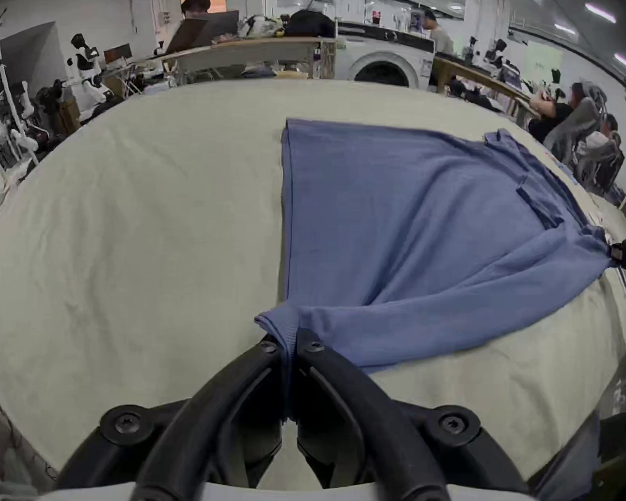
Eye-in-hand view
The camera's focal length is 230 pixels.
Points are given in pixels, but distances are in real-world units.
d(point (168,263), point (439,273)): 9.8 inches
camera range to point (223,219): 8.4 inches
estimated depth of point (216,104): 18.2 inches
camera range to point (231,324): 6.1 inches
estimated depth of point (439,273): 7.6 inches
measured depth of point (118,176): 9.9 inches
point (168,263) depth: 7.0 inches
